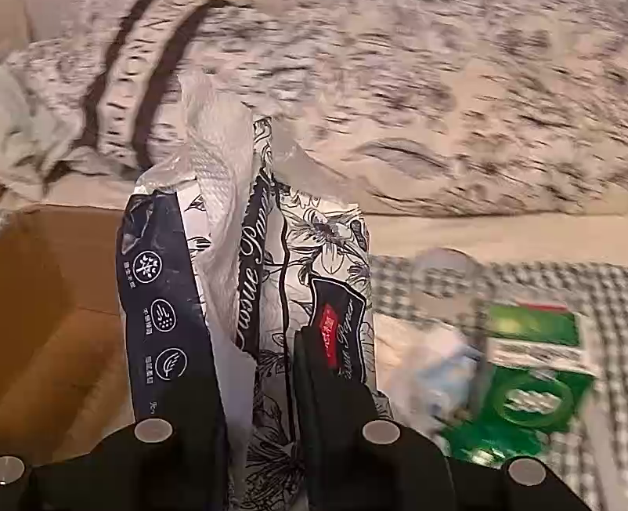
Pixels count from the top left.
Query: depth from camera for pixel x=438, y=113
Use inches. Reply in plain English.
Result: Around 23.5 inches.
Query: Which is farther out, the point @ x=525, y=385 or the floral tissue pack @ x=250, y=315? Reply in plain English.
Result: The point @ x=525, y=385 is further away.
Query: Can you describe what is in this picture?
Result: A black gripper is at a floral tissue pack, with an open cardboard box on the left and a green package on a checked cloth on the right.
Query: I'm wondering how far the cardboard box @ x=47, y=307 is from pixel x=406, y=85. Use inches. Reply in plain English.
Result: Just about 20.7 inches.
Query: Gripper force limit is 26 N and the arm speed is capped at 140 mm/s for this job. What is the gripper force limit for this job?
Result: The gripper force limit is 26 N.
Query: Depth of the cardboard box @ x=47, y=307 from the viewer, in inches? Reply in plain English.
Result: 19.2 inches.
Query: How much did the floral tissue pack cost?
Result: I can't tell the price of the tissue pack from the photo.
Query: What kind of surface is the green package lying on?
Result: A checked cloth
